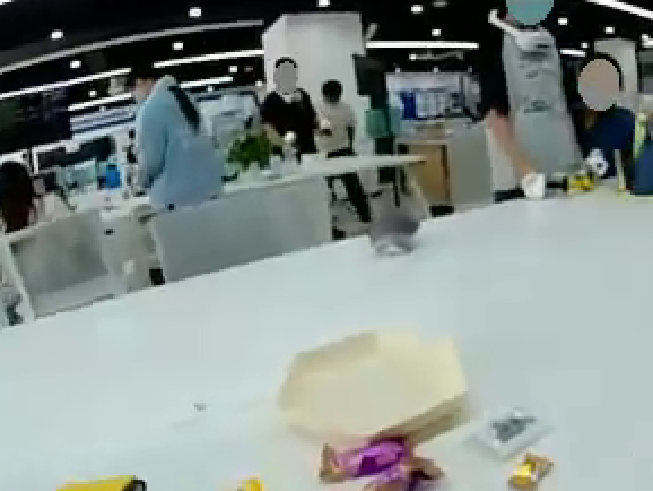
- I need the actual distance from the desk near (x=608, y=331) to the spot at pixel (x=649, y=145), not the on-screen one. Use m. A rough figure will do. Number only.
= 1.06
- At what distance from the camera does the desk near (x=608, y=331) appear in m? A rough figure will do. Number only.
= 0.54
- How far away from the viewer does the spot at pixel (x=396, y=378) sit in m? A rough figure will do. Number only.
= 0.53
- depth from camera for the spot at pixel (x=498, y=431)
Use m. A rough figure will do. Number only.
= 0.40
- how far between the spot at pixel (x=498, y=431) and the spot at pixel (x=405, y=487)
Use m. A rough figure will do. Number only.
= 0.11
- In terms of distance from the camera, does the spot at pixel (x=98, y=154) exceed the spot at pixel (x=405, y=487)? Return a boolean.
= True
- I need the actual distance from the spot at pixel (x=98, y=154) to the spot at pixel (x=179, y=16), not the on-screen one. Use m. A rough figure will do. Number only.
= 2.11
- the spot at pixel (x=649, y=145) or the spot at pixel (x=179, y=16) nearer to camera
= spot at pixel (x=649, y=145)
